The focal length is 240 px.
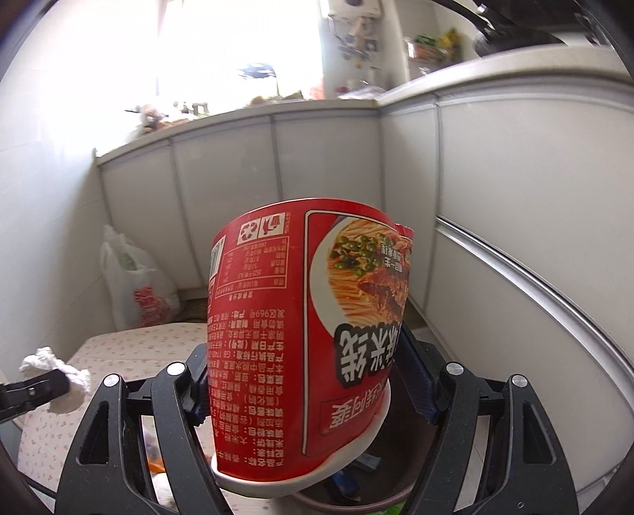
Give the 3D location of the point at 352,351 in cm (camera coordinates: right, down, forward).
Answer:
(1.1, 2.8, 7.1)

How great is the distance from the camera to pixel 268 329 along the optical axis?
0.066 m

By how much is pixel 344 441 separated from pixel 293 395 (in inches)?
1.30

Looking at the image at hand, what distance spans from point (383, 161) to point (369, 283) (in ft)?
2.982

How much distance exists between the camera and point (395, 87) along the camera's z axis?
3.495 ft

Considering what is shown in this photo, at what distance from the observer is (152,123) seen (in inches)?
40.86

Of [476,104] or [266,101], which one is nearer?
[476,104]

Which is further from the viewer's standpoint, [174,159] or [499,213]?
[174,159]

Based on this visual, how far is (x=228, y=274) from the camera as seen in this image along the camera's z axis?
76 millimetres

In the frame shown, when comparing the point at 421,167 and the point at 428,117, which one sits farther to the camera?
the point at 421,167

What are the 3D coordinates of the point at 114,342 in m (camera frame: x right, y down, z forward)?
(-0.515, 0.213, 0.433)

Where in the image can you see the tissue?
(51, 364)

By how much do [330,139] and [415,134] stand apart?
0.330 m

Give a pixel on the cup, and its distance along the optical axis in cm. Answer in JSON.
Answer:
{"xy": [308, 336], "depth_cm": 6.7}

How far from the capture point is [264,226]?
0.253 feet

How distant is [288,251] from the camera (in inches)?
2.87

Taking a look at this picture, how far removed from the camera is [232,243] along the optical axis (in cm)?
8.1

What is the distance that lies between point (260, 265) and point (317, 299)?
0.020 meters

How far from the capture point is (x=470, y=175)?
412 millimetres
